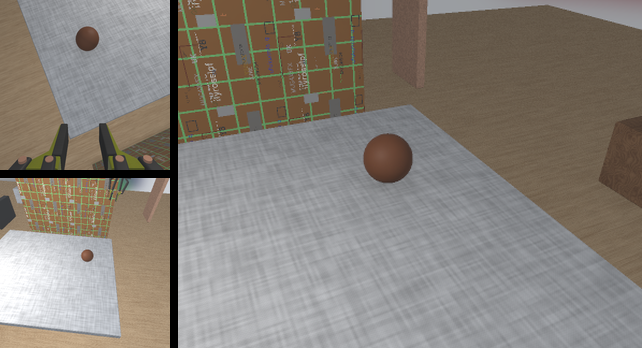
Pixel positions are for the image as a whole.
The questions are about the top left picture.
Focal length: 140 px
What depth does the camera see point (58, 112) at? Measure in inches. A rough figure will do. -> 46 in.
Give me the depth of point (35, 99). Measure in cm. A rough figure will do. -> 118 cm.
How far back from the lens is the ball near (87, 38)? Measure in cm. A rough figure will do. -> 36 cm.
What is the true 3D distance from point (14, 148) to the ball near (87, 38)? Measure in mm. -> 1114 mm.
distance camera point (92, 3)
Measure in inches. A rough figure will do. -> 18 in.
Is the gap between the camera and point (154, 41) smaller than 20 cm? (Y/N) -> N.
